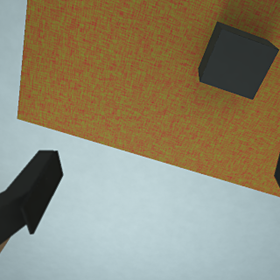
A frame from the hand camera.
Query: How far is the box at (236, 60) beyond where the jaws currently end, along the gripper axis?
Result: 291 mm
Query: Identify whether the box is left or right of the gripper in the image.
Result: Right
